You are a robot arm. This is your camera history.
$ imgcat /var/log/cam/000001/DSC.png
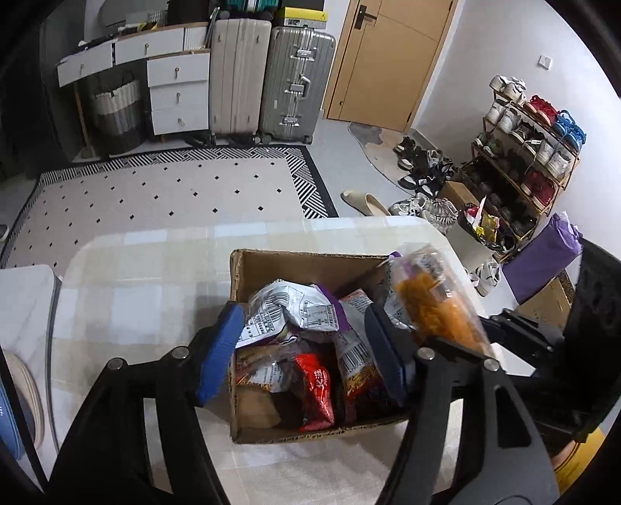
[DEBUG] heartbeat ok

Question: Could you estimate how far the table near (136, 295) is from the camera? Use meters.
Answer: 0.27

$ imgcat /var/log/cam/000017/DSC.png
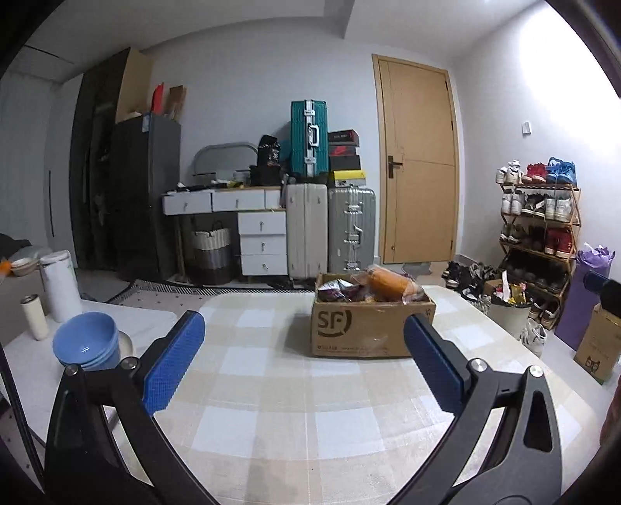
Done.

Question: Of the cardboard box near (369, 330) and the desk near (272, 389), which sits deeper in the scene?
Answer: cardboard box

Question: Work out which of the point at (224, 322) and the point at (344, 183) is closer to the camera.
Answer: point at (224, 322)

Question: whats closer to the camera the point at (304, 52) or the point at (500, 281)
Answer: point at (500, 281)

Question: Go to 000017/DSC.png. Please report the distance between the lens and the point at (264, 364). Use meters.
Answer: 0.39

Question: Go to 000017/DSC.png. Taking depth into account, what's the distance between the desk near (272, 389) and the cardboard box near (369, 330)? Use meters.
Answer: 0.20

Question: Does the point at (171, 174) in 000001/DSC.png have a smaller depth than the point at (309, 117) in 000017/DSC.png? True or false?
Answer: true

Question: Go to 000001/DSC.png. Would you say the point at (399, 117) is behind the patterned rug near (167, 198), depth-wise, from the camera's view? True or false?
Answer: true

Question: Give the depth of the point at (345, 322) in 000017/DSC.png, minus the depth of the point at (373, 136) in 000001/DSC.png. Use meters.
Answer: -1.67

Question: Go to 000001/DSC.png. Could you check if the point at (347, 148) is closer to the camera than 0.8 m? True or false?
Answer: false

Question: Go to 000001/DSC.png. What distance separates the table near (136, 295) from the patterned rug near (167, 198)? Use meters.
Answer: 1.02

